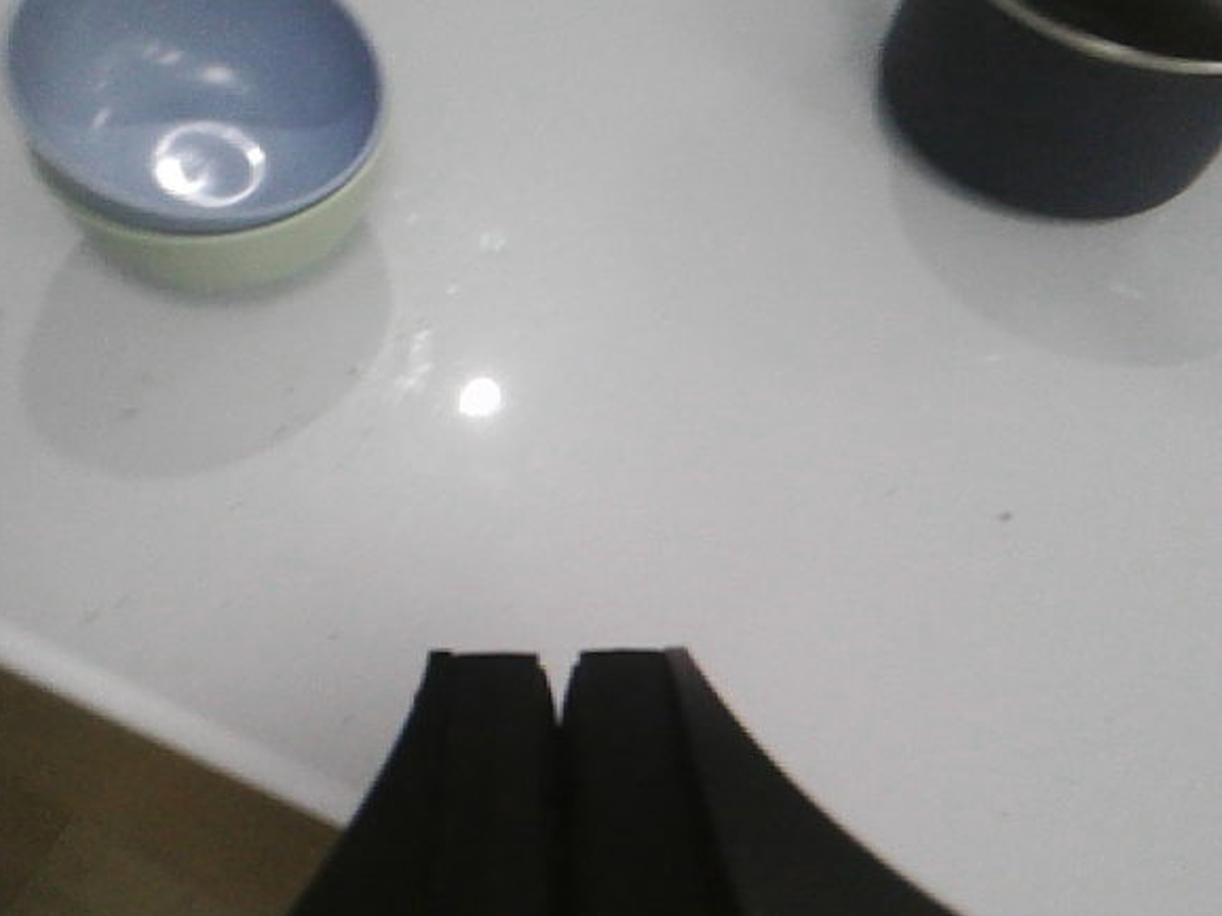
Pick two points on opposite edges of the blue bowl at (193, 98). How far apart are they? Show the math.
Actual size ≈ 13.0 cm
Edge pixels: (13, 100), (380, 100)
Apparent size = 380 − 13 = 367 px
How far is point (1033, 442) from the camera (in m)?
0.416
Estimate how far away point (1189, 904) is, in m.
0.328
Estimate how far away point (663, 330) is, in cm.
43.4
